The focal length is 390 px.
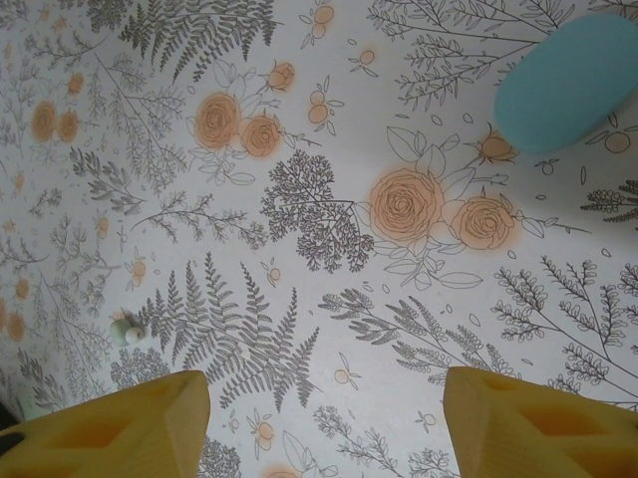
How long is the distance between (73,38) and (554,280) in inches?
16.82

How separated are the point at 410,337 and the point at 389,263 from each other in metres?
0.041

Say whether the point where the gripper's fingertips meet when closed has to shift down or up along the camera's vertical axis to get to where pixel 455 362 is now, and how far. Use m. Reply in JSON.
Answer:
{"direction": "down", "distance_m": 0.028}

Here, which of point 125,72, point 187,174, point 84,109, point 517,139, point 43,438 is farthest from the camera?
point 84,109

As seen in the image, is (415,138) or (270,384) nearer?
(415,138)

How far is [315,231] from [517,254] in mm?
110

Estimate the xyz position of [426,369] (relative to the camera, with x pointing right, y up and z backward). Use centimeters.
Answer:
(5.5, -6.9, -20.3)

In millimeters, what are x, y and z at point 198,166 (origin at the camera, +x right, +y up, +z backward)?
(-88, 51, -278)

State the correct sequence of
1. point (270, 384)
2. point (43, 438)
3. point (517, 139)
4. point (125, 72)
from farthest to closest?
point (125, 72) > point (270, 384) > point (517, 139) > point (43, 438)

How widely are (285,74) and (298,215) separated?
0.092m

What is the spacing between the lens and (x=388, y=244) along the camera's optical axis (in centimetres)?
21.5

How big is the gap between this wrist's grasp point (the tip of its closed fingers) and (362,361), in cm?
13.2

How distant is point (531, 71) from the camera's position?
163 mm

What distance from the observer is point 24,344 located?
37.1 centimetres

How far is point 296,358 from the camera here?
0.238 metres

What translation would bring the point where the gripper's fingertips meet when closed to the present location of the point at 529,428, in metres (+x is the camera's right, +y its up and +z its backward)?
(0.033, 0.005, 0.031)

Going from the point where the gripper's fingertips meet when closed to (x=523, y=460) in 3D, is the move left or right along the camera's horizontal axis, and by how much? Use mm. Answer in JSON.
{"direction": "right", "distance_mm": 30}

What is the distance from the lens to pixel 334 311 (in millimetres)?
228

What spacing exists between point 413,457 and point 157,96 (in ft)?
0.992

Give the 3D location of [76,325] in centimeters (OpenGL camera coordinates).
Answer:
(-21.4, -7.5, -33.6)

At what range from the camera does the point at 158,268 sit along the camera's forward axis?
293 mm

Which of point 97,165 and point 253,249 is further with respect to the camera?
point 97,165

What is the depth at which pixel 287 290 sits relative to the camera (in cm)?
24.2

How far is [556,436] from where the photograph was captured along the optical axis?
61 millimetres

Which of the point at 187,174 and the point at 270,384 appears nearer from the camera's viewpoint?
the point at 270,384

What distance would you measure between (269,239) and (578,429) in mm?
200

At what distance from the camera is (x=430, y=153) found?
206mm
